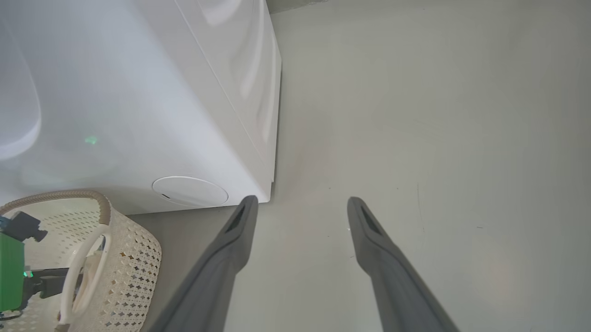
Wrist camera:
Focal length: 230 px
How far does the camera sit from the white washing machine located at <138, 102>?
A. 7 inches B. 15 inches C. 29 inches D. 4 inches

A.

So how far away from us is the spot at <89, 151> in this picture?
A. 10 inches B. 6 inches

A.

For this image, is the camera closer to the spot at <320, 162> or not, when compared with the spot at <257, 262>?
A. No B. Yes

A.

Guess how far the spot at <205, 68> is from the lens.
A. 8 inches B. 2 inches C. 4 inches

A.

